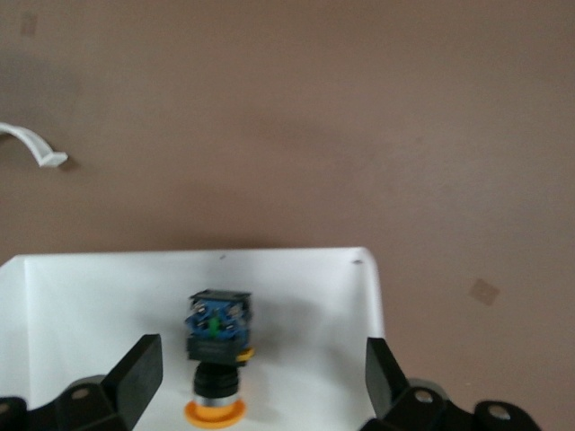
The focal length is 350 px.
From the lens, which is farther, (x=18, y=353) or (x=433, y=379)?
(x=433, y=379)

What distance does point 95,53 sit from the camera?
465 mm

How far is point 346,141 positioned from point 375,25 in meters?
0.14

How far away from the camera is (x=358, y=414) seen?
0.734ft

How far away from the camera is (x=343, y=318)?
0.24 meters

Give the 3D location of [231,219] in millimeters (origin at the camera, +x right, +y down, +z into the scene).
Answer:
(-76, 3, 452)

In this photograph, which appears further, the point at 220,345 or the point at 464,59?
the point at 464,59

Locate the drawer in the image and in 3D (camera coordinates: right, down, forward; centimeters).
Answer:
[305,297], at (1.1, 5.6, 23.9)

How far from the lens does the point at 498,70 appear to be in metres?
0.41

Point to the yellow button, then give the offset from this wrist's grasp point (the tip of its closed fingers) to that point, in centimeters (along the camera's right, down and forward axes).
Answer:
[216,360], offset (-3.6, 3.2, 5.8)

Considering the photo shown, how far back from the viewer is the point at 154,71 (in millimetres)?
456

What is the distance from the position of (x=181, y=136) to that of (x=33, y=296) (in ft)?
0.85

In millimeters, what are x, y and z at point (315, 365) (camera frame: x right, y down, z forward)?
(18, 103, 241)

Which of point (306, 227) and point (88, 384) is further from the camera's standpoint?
point (306, 227)

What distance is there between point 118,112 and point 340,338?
416 millimetres

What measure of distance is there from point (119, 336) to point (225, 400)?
102 mm

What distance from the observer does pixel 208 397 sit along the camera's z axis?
0.22 m

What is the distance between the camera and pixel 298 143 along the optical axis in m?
0.44

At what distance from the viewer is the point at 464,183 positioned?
41.5 centimetres
